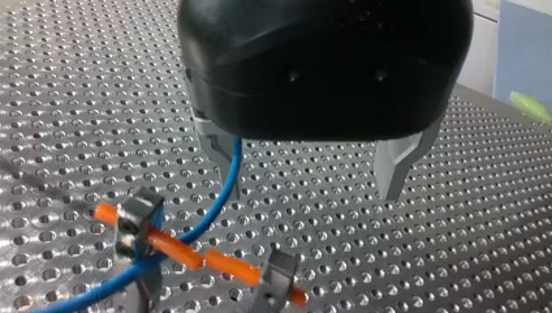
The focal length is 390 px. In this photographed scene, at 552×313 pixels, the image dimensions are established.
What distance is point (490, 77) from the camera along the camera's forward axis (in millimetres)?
1005

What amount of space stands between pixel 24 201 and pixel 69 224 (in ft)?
0.115

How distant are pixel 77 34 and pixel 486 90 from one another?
3.122 ft

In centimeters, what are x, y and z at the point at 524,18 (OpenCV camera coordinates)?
(58.3, -34.9, 94.5)

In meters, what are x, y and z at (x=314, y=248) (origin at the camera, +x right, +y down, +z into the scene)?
(0.026, 0.063, 0.299)

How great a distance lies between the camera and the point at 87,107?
347mm

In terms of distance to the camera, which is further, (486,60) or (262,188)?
(486,60)

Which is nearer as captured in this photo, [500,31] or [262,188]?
[262,188]

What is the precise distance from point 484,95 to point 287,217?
50.1 centimetres

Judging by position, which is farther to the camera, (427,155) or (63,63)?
(427,155)

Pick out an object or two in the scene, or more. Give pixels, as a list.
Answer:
- blue cable (224, 192)
- clip (139, 215)

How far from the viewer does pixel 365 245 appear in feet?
1.039

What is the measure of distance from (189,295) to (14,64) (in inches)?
11.10

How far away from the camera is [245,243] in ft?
0.928

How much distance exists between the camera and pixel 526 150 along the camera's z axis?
54.2 centimetres

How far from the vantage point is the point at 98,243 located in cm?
25.1

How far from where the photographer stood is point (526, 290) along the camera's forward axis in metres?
0.332

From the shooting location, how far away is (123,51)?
1.422ft
